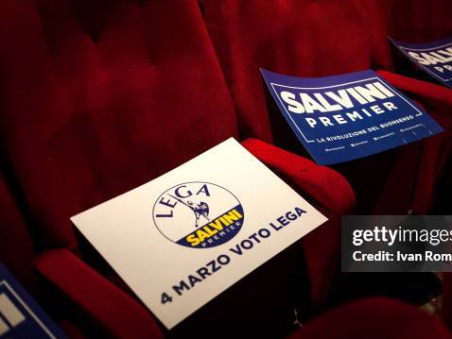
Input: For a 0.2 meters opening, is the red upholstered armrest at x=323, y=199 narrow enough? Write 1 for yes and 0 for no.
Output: 1
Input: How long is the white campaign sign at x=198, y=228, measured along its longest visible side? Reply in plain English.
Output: The actual length of the white campaign sign at x=198, y=228 is close to 0.42 meters.
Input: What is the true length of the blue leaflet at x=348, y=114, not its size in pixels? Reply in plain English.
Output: The longest visible dimension of the blue leaflet at x=348, y=114 is 0.43 meters.
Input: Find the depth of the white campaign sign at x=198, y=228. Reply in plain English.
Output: The camera is separated from the white campaign sign at x=198, y=228 by 1.43 meters.
